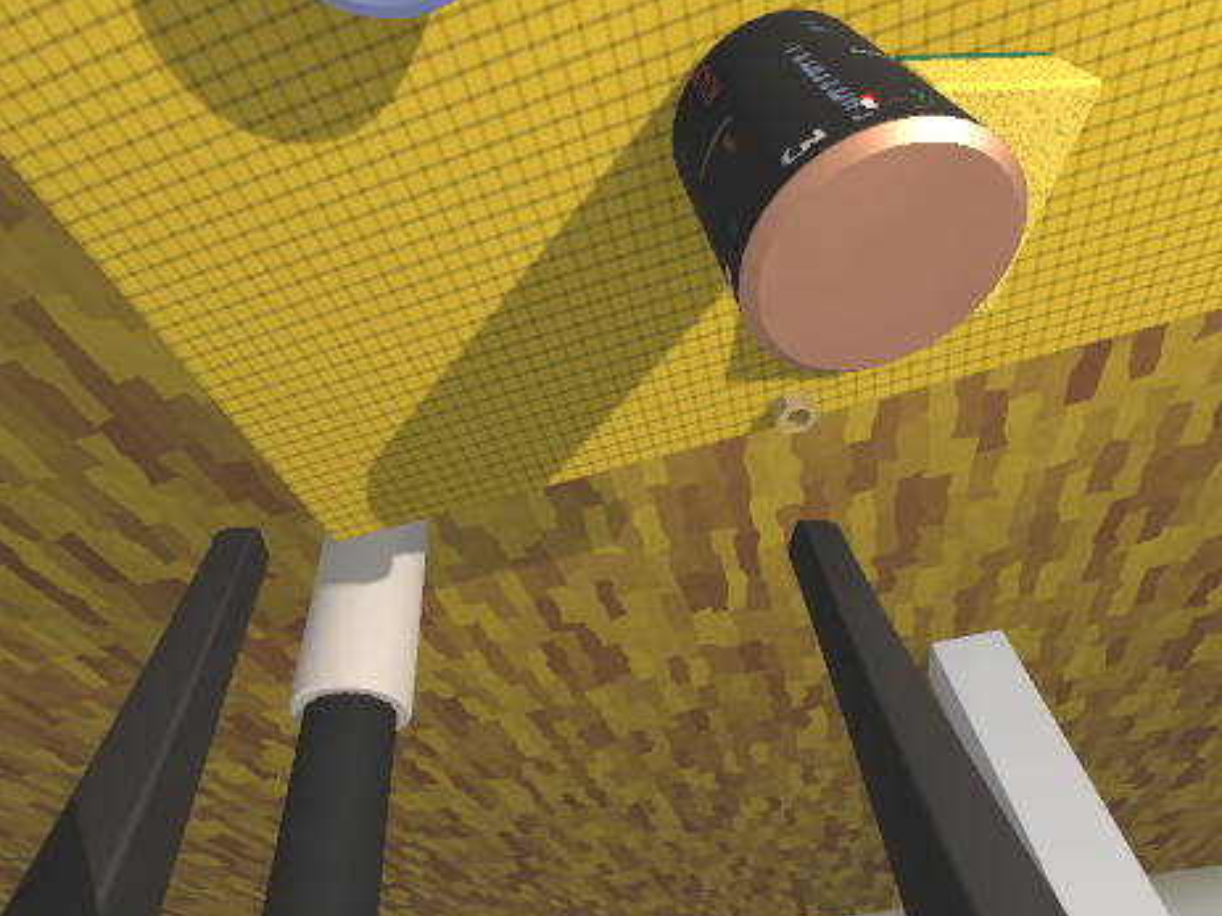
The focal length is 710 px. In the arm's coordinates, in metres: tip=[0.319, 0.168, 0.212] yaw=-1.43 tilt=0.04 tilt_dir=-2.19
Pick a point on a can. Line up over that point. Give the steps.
Can: at (843, 194)
Spot straight below the gripper: (509, 89)
Gap right in the picture ≈ 0.079 m
Gap up in the picture ≈ 0.008 m, ignoring height (the point only appears below the landing spot because of the viewpoint)
Picture right, in the arm's axes = (cos(yaw), sin(yaw)) = (cos(-1.43), sin(-1.43)) = (0.140, -0.990)
Picture up, in the arm's axes = (-sin(yaw), cos(yaw)) = (0.990, 0.140)
Move = gap right × picture right + gap up × picture up = 0.079 × (0.140, -0.990) + 0.008 × (0.990, 0.140) = (0.019, -0.077) m
Target = tip + move = (0.319, 0.168) + (0.019, -0.077) = (0.338, 0.091) m
Distance to move = √(0.019² + (-0.077)²) = 0.079 m
Lined up before moving (within 0.02 m)? 0.079 ≥ 0.02, so no
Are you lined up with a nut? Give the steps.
Nut: at (793, 405)
Spot straight below the gripper: (509, 89)
Gap right in the picture ≈ 0.136 m
Gap up in the picture ≈ -0.144 m
Picture right, in the arm's axes = (cos(yaw), sin(yaw)) = (cos(-1.43), sin(-1.43)) = (0.140, -0.990)
Picture up, in the arm's axes = (-sin(yaw), cos(yaw)) = (0.990, 0.140)
Move = gap right × picture right + gap up × picture up = 0.136 × (0.140, -0.990) + (-0.144) × (0.990, 0.140) = (-0.124, -0.155) m
Target = tip + move = (0.319, 0.168) + (-0.124, -0.155) = (0.195, 0.013) m
Distance to move = √((-0.124)² + (-0.155)²) = 0.198 m
Lined up (within 0.02 m)? 0.198 ≥ 0.02, so no
